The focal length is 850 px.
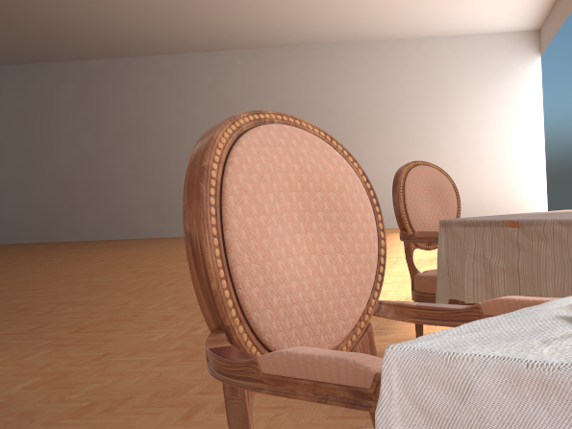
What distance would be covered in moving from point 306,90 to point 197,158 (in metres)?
17.3

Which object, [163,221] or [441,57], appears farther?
[163,221]

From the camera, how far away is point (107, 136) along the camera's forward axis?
753 inches

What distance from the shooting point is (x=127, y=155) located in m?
19.1

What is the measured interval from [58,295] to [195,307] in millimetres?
1986

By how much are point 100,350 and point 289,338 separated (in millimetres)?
3692

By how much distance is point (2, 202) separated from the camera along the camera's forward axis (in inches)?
774

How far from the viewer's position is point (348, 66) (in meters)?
18.1

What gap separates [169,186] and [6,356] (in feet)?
46.8

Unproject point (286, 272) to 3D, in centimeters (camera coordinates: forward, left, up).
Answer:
(122, 0, -8)

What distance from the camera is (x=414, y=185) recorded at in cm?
380

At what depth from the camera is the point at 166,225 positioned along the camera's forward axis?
18.9 m

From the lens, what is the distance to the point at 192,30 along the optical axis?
53.2 feet

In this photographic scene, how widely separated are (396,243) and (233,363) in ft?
39.1

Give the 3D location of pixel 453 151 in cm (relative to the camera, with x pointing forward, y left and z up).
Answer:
(1770, -351, 133)

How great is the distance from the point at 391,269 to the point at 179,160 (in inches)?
430

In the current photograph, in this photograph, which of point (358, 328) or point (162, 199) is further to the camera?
point (162, 199)

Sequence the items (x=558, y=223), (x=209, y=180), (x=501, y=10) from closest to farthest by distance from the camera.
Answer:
1. (x=209, y=180)
2. (x=558, y=223)
3. (x=501, y=10)

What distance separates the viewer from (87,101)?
63.0ft

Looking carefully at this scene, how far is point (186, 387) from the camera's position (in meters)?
3.69

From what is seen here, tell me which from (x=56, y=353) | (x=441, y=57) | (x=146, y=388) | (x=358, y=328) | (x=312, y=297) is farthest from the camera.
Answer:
(x=441, y=57)

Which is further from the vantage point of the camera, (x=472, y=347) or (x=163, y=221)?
(x=163, y=221)

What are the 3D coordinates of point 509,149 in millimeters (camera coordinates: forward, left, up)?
(17482, -4650, 1364)
